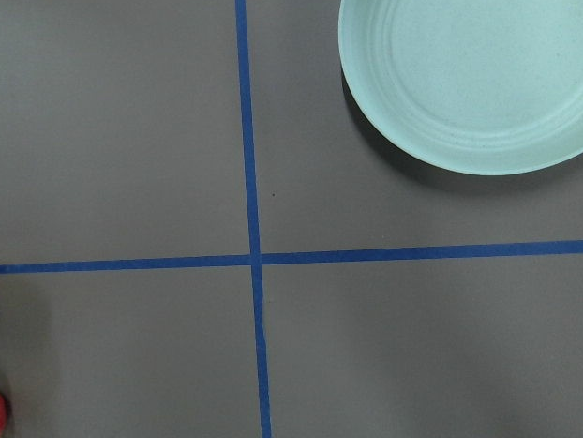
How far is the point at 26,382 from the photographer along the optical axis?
47.3 centimetres

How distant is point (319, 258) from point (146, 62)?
0.826 feet

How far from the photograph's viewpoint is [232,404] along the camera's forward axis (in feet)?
1.348

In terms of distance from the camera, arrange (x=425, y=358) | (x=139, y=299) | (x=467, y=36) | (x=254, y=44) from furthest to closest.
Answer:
(x=139, y=299), (x=254, y=44), (x=425, y=358), (x=467, y=36)

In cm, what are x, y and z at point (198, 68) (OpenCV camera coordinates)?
(-8.7, -14.1, 40.6)

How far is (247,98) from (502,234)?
247mm

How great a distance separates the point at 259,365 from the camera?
0.402m

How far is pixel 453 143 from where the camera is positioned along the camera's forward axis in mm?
340

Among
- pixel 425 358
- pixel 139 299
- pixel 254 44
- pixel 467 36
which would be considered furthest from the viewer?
pixel 139 299

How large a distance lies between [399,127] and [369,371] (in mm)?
209

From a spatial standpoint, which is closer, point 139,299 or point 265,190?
point 265,190

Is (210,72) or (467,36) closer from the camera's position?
(467,36)

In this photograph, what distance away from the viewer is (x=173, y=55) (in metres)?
0.412

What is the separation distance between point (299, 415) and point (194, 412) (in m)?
0.106

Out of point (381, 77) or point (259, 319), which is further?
point (259, 319)

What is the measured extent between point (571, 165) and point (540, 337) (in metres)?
0.136

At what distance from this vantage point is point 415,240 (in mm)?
362

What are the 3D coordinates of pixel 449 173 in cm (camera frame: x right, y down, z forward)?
(12.9, -3.8, 35.3)

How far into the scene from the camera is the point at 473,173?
1.042 feet

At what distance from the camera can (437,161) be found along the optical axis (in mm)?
328

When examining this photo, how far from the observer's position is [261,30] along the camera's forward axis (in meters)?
0.389

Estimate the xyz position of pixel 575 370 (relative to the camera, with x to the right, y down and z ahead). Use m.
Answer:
(0.221, 0.118, 0.335)

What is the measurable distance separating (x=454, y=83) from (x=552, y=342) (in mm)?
219
